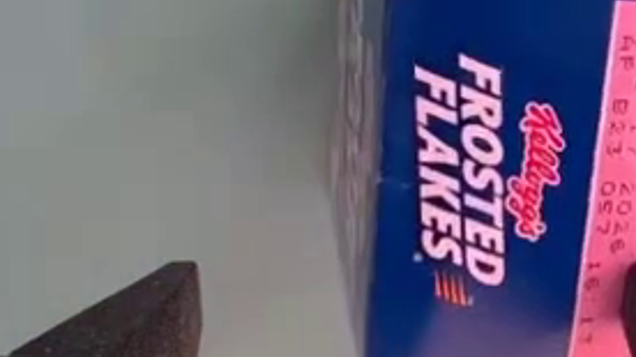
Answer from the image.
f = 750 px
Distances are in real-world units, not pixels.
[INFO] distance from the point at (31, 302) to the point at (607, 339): 18.5 cm
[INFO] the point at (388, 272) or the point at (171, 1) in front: the point at (388, 272)
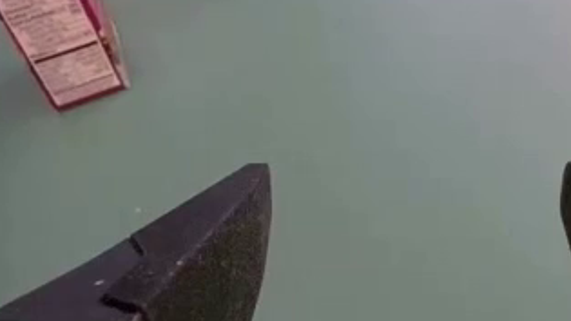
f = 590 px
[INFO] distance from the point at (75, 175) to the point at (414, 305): 19.1 cm
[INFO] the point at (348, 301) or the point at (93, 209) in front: the point at (348, 301)
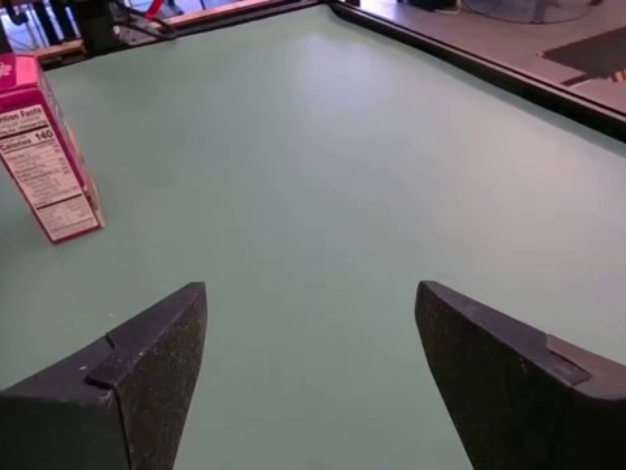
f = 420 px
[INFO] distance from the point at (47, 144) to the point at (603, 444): 32.9 cm
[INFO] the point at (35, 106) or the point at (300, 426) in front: the point at (300, 426)
